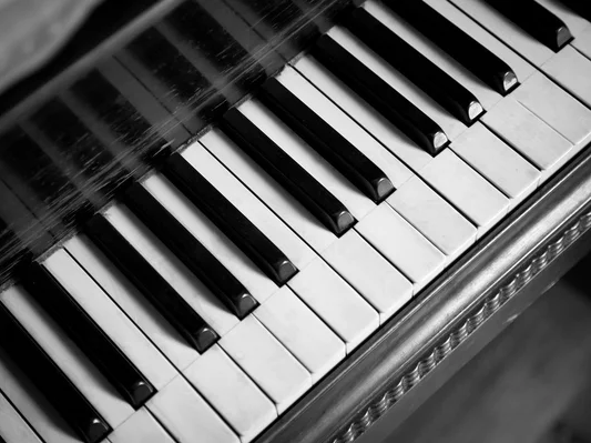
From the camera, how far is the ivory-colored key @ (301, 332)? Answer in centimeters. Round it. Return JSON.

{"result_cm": 65}

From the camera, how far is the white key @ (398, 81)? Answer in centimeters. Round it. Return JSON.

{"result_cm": 71}

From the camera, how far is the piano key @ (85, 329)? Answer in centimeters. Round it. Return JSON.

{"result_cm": 66}

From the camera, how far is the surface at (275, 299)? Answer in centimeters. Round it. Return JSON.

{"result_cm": 66}

